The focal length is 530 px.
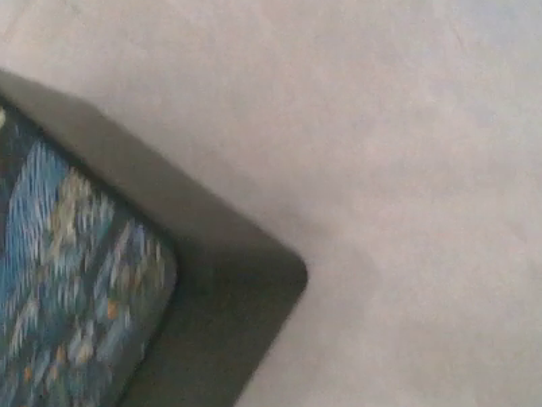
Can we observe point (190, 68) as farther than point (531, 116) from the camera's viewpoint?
Yes

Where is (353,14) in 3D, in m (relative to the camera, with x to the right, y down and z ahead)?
(0.033, -0.075, 0.217)

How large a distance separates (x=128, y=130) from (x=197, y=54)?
51mm

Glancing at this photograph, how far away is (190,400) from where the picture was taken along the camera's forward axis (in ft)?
0.578

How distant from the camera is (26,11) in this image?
320mm

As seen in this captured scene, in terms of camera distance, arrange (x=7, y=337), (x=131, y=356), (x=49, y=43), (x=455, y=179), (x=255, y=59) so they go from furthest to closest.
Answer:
(x=49, y=43) → (x=255, y=59) → (x=455, y=179) → (x=7, y=337) → (x=131, y=356)

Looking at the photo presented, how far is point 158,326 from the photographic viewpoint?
5.41 inches

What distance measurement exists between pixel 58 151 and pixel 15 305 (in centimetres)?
5.1

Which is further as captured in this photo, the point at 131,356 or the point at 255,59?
the point at 255,59

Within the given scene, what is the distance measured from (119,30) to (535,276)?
22.7cm

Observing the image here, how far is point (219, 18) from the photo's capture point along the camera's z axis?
9.80 inches

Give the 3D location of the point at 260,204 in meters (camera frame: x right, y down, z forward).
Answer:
(-0.004, 0.001, 0.225)

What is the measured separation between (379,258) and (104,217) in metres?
0.101

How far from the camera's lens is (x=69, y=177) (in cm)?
16.0

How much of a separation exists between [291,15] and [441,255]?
11.8 centimetres

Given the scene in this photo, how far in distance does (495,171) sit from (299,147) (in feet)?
0.246

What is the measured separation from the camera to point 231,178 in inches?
9.21

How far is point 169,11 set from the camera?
264 mm

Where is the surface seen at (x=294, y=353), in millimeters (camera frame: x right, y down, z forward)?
(9, 60, 209)

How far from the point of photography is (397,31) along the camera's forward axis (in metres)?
0.207

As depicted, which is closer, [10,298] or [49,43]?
[10,298]

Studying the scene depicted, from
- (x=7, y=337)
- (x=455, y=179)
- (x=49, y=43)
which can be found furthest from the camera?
(x=49, y=43)

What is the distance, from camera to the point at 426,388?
183 mm
